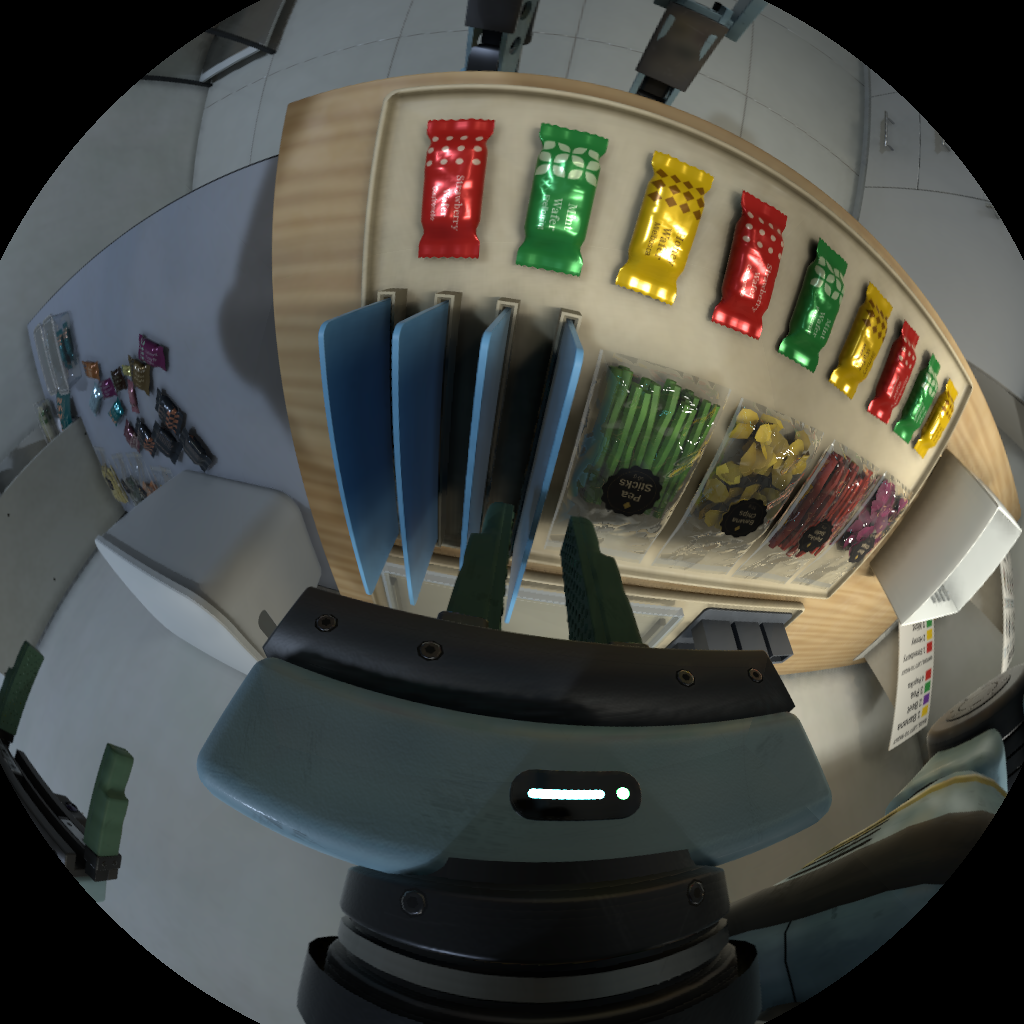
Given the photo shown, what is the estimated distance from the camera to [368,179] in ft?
0.387

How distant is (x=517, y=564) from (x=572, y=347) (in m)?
0.130

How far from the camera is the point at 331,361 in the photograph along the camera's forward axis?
11.9cm

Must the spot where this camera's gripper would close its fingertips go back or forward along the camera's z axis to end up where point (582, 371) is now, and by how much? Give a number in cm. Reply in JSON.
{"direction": "forward", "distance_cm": 3.7}

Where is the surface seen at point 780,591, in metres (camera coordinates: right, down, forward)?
(0.306, 0.091, 0.301)

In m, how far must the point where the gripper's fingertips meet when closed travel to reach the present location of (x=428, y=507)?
0.097

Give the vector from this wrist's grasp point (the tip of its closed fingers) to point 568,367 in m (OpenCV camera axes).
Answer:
(0.010, -0.063, -0.029)

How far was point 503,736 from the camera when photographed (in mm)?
43

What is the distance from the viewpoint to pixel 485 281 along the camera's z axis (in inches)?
6.25

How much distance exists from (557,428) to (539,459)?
5.6cm

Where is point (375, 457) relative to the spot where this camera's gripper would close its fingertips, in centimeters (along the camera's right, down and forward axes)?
(-9.4, -4.1, 4.2)

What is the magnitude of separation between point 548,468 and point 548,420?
0.042m

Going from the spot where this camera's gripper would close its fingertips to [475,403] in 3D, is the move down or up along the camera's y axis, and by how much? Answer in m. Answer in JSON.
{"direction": "up", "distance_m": 0.048}

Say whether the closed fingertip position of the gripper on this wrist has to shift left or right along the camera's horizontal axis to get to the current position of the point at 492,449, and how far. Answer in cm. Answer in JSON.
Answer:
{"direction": "left", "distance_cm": 2.4}

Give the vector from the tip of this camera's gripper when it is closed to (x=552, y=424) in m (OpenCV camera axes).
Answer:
(0.006, -0.046, -0.004)

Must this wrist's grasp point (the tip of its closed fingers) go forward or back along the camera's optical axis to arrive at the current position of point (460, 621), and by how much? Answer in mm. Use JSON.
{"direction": "back", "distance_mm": 76}

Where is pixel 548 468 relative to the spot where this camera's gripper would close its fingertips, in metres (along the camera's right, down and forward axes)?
(0.004, -0.026, -0.012)

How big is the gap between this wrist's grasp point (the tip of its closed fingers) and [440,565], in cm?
17.8

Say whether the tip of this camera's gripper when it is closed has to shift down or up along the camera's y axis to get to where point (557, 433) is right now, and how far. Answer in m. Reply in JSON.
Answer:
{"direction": "up", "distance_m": 0.038}

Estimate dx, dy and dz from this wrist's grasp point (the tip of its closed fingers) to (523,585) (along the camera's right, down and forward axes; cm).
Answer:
(0.0, 6.4, 17.7)
